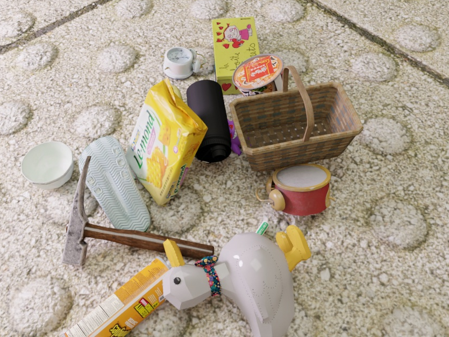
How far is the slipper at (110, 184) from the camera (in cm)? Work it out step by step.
Opposite edges: (101, 137), (140, 231)
Real size across the line of sight ≈ 22.2 cm
Size in the image = sqrt((140 - 101)^2 + (231 - 137)^2) = 102 px
Focal length ≈ 490 px
Distance = focal length * real size / size in the image = 490 * 22.2 / 102 = 106.6 cm
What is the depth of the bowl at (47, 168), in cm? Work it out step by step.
Opposite edges: (21, 165), (73, 165)
Real size across the line of sight ≈ 11.9 cm
Size in the image = 73 - 21 = 52 px
Distance = focal length * real size / size in the image = 490 * 11.9 / 52 = 112.1 cm
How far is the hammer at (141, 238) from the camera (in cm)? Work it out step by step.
Opposite edges: (85, 158), (213, 253)
Real size across the line of sight ≈ 32.0 cm
Size in the image = sqrt((213 - 85)^2 + (253 - 158)^2) = 159 px
Distance = focal length * real size / size in the image = 490 * 32.0 / 159 = 98.6 cm
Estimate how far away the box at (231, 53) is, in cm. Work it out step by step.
Opposite edges: (231, 18), (237, 94)
Real size across the line of sight ≈ 20.1 cm
Size in the image = sqrt((237 - 231)^2 + (94 - 18)^2) = 76 px
Distance = focal length * real size / size in the image = 490 * 20.1 / 76 = 129.6 cm
